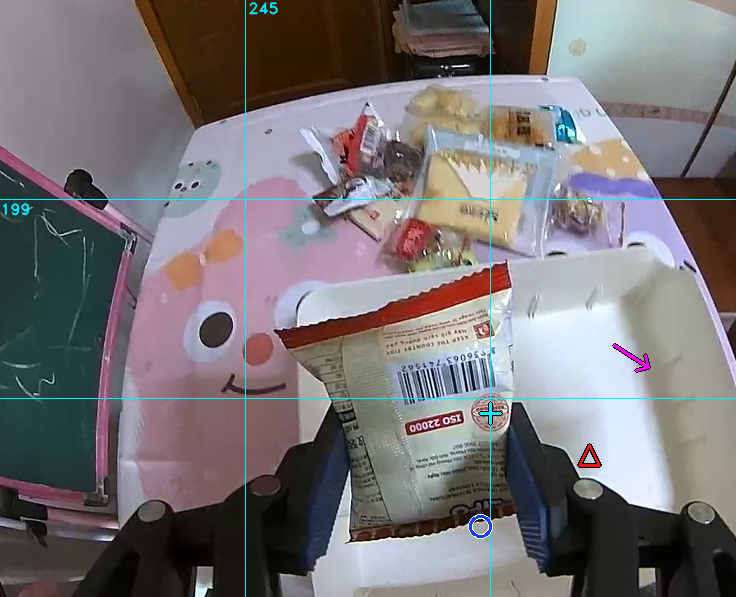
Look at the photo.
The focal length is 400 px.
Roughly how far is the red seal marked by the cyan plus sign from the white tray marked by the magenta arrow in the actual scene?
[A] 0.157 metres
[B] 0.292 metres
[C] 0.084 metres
B
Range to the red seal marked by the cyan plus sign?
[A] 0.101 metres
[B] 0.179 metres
A
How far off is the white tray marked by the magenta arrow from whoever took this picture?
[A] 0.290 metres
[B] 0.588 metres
A
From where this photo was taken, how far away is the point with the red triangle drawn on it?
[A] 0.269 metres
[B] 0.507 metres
A
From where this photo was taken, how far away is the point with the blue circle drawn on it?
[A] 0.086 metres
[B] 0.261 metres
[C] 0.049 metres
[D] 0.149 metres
B
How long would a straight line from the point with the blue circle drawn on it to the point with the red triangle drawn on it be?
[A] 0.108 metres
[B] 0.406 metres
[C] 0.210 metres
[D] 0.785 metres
A
